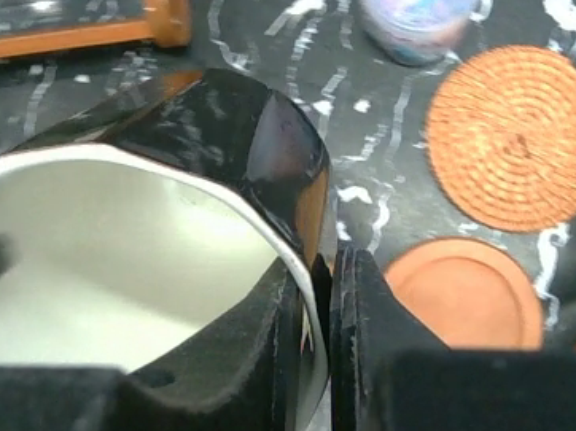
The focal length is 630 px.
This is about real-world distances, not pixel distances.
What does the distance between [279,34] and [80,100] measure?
0.379ft

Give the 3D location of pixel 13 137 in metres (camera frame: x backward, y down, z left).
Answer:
(-0.360, -0.043, 0.150)

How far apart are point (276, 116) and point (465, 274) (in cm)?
19.1

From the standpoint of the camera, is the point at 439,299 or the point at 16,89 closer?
the point at 439,299

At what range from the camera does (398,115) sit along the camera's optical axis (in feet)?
1.09

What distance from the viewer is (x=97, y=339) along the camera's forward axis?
0.527 ft

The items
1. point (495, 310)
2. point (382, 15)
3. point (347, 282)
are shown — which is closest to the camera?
point (347, 282)

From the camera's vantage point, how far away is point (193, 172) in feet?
0.37

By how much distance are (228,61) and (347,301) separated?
0.26 m

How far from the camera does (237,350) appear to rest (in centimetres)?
8.5

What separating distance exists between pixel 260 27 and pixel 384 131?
0.09 meters

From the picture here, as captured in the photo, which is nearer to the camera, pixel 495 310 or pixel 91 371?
pixel 91 371

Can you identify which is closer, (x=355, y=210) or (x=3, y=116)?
(x=355, y=210)

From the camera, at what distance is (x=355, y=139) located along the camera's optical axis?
0.34 metres

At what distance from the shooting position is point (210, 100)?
0.495 ft

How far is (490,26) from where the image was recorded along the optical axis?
1.074 feet

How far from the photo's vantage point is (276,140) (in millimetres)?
148

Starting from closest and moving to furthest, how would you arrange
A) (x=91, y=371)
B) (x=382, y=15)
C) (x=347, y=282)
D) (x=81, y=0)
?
(x=91, y=371)
(x=347, y=282)
(x=382, y=15)
(x=81, y=0)

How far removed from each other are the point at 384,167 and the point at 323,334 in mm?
218

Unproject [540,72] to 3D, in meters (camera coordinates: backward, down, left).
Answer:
(-0.318, -0.076, -0.134)

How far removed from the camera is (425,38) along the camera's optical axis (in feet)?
0.95

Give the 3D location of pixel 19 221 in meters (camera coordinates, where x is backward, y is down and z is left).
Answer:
(-0.136, 0.001, 0.055)

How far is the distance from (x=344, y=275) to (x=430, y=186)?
21.9 centimetres
